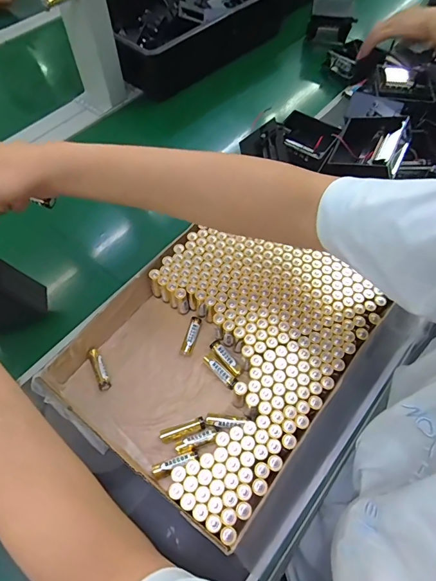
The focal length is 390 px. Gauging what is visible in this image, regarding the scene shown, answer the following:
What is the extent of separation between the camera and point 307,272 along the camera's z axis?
47.5cm

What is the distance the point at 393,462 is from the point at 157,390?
25.3 cm

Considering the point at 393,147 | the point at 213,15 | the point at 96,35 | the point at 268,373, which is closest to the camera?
the point at 268,373

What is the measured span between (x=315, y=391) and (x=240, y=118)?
66.5 cm

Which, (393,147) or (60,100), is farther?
(60,100)

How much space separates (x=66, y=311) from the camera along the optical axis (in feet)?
1.784

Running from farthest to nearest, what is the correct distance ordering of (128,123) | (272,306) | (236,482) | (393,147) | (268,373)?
(128,123) > (393,147) > (272,306) > (268,373) > (236,482)

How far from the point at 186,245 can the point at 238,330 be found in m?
0.135

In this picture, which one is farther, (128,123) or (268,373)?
(128,123)

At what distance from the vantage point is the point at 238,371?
451mm

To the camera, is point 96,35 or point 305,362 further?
point 96,35

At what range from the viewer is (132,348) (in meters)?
0.475

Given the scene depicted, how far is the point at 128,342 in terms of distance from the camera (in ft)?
1.571

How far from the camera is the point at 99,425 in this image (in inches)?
16.63

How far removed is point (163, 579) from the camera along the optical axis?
28.4cm

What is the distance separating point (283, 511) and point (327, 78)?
30.62 inches

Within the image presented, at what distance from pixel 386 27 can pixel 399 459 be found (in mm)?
690

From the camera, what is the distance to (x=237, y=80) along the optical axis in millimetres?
818

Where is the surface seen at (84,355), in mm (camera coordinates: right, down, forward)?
(-158, 76, 460)

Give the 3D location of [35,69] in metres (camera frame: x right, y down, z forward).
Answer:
(-0.662, -0.805, 1.413)

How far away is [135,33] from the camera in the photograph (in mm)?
826

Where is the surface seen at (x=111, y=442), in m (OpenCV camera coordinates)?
(-0.114, 0.163, 0.418)

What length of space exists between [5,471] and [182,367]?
0.212m
